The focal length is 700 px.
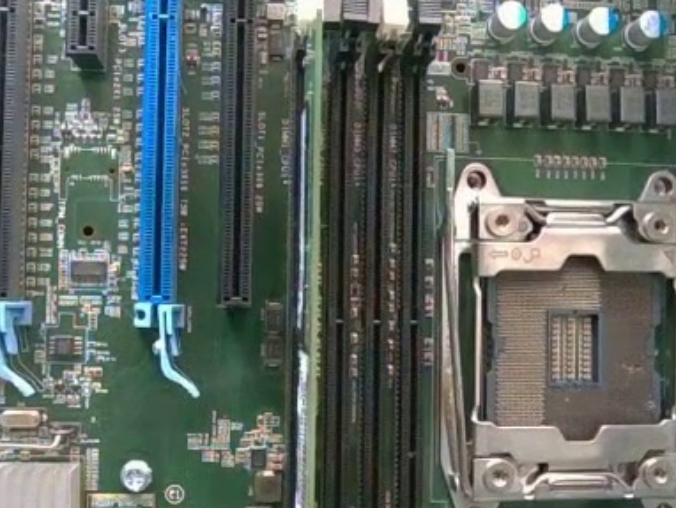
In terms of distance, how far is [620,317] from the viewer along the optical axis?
0.663 feet

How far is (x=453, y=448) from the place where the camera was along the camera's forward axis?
190mm

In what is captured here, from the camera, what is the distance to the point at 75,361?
0.593 feet

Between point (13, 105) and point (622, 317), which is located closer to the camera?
point (13, 105)

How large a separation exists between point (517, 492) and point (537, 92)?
11.1cm

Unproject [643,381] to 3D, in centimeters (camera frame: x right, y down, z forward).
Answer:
(8.7, 3.7, 20.2)

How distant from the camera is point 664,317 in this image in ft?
0.672

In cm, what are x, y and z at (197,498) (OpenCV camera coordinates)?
(-3.8, 6.6, 18.2)

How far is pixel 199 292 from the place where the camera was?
0.188m

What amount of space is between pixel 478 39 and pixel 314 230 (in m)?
0.075

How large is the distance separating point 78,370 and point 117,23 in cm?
9.5

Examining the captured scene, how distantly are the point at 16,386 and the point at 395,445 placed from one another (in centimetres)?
10.3

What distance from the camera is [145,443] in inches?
7.15

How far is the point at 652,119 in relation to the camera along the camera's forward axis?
208 millimetres

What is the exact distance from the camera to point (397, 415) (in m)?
0.190

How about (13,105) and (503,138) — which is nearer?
(13,105)

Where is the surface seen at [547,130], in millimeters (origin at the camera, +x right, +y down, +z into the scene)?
(60, -35, 207)

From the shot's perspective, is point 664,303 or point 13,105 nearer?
point 13,105

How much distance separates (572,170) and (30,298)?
0.156 metres

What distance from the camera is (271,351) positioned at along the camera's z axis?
7.45 inches

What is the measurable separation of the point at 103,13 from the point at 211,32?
2.9 cm
